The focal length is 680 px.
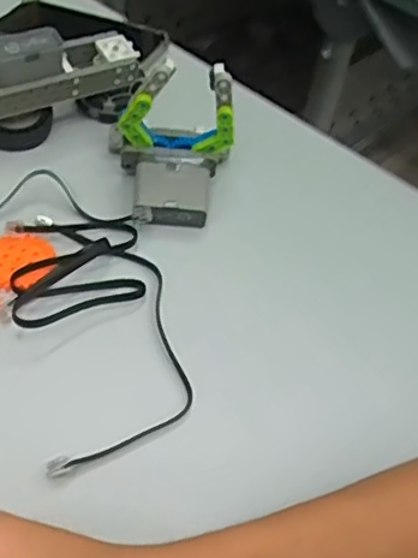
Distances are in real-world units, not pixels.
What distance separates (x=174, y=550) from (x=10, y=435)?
0.137 m

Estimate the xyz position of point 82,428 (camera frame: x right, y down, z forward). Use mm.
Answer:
(-74, 88, 400)

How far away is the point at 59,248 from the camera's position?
484mm

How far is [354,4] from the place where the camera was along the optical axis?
90.3 centimetres

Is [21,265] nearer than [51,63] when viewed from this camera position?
Yes

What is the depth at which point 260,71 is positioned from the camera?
1.635 m

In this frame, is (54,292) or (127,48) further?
(127,48)

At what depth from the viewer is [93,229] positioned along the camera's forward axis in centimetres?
49.7

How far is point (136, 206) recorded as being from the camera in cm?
50.0

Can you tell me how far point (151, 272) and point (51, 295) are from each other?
0.072 meters

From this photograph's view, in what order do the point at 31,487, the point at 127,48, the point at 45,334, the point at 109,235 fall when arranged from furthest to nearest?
the point at 127,48 > the point at 109,235 > the point at 45,334 > the point at 31,487

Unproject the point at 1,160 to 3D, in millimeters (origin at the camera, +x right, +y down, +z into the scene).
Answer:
(-167, -96, 548)

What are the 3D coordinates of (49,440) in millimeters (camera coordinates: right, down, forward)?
(-92, 93, 393)

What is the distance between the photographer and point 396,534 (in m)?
0.330

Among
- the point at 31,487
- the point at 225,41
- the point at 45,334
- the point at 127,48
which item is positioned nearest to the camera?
the point at 31,487

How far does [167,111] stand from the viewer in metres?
0.701

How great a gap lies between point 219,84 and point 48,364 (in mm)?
227

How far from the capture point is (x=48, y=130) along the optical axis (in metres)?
0.554

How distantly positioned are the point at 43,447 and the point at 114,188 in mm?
216

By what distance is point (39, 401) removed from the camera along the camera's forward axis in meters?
0.408

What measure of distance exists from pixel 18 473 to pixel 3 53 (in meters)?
0.297

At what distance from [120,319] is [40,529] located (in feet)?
0.588

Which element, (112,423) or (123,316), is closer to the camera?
(112,423)
